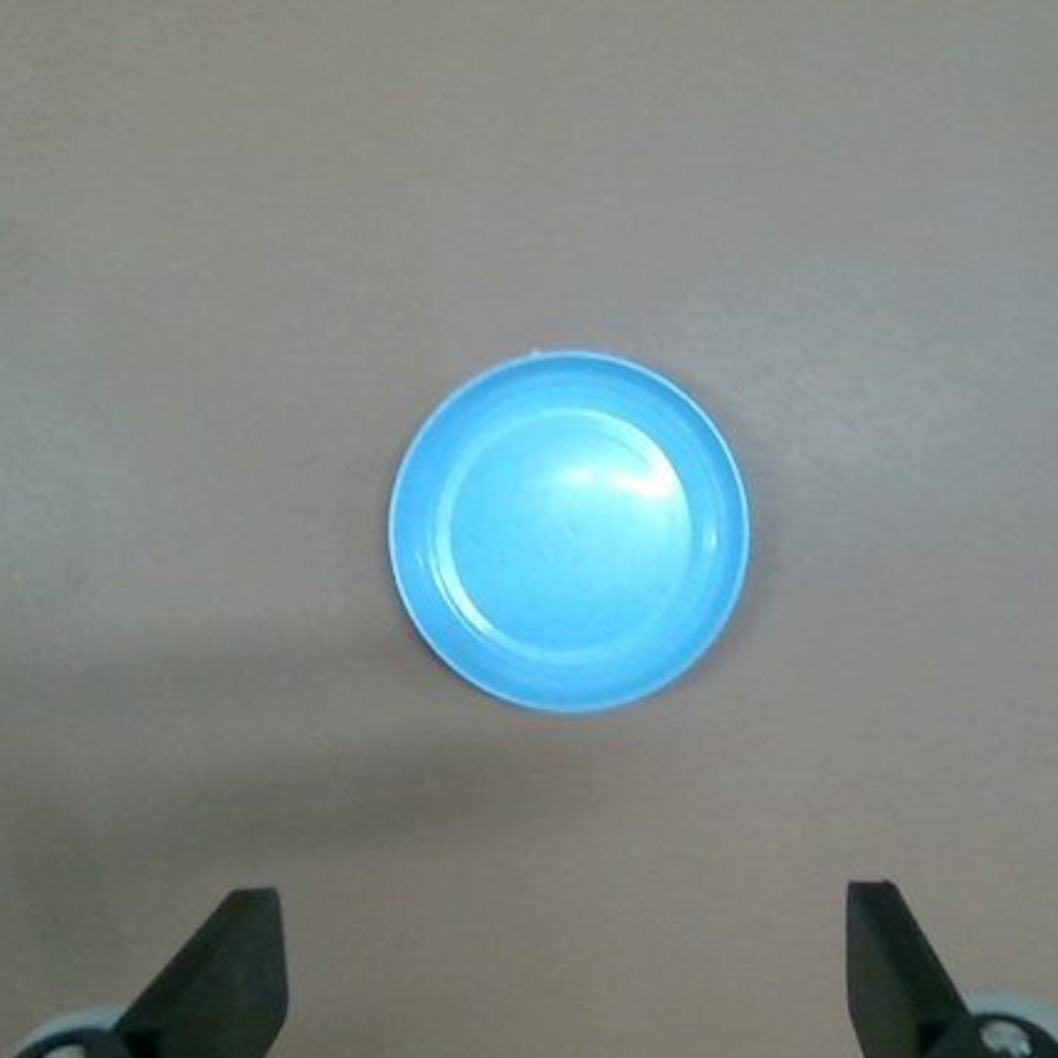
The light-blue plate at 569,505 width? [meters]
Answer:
0.199 m
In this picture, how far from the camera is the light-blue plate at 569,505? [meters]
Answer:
0.541 m
